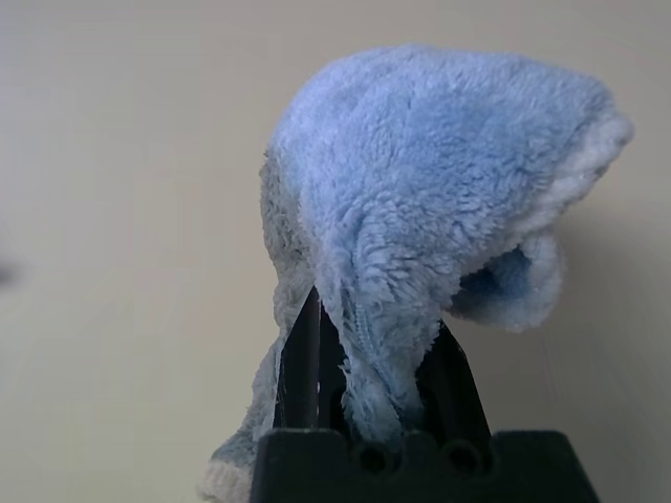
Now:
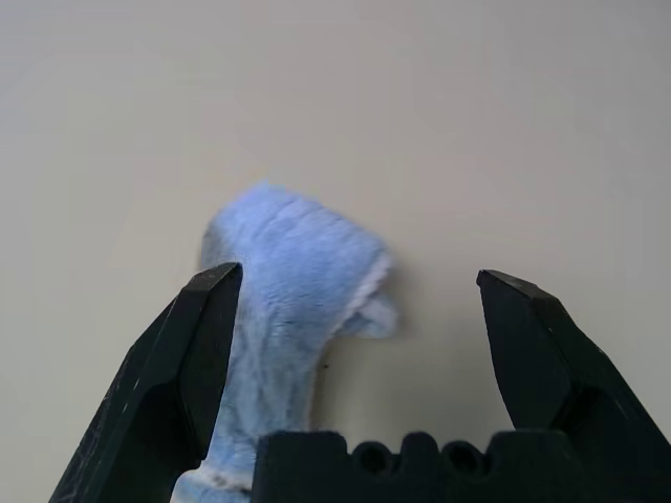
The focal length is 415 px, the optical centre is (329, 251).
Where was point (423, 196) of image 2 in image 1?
out of view
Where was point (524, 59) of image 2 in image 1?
out of view
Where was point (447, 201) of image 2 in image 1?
out of view
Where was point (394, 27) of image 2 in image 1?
out of view
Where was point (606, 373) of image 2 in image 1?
on the gripper
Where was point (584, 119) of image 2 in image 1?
out of view
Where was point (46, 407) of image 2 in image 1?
out of view
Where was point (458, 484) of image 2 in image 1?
on the gripper
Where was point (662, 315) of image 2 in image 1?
out of view
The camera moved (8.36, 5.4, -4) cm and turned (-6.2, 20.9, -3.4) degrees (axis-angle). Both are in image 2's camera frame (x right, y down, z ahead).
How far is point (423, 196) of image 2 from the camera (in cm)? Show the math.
In image 1: out of view, so can't triangulate
Depth ≈ 26.9 cm
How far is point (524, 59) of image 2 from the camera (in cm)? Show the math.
In image 1: out of view, so can't triangulate
Depth ≈ 31.7 cm
